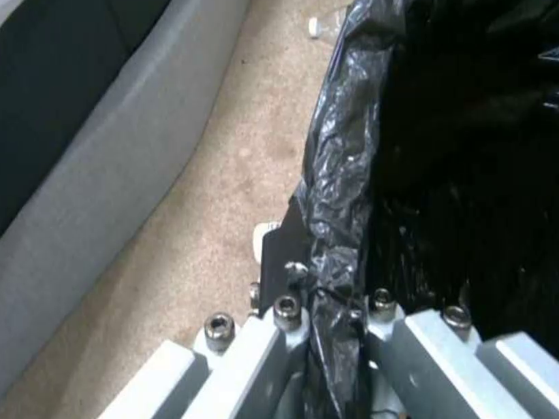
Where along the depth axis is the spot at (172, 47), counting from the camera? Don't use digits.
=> Five hundred twenty-five millimetres
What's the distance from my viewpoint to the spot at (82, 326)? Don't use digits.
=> Four hundred seventy-eight millimetres
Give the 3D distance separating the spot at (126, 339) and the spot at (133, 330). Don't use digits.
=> Thirteen millimetres
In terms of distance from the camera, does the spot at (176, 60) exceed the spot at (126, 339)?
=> Yes
